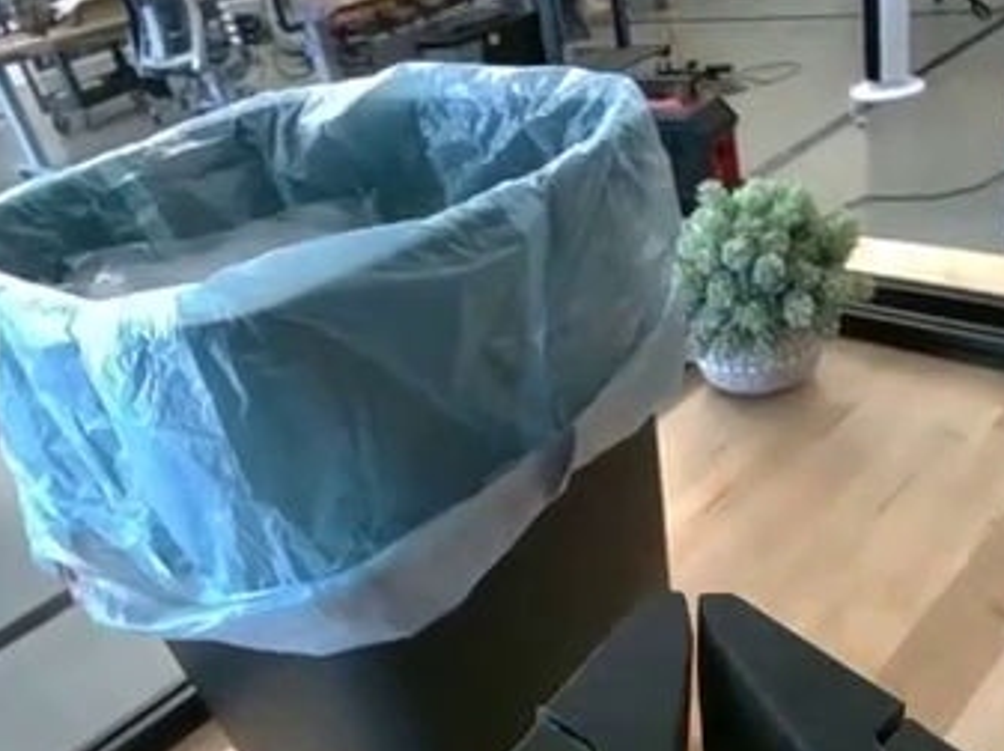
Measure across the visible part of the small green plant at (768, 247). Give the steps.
Real size ≈ 11.1 cm
Opposite edges: (757, 180), (784, 339)
Size in the image = √((784 − 757)² + (339 − 180)²) = 161 px
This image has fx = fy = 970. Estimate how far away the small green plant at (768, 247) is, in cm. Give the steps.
Distance = focal length × real size / size in the image = 970 × 11.1 / 161 = 66.9 cm
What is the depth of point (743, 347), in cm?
64.6
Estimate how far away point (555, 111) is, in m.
0.34
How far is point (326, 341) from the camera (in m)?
0.23
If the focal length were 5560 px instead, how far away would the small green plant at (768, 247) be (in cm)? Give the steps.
Distance = focal length × real size / size in the image = 5560 × 11.1 / 161 = 383.3 cm
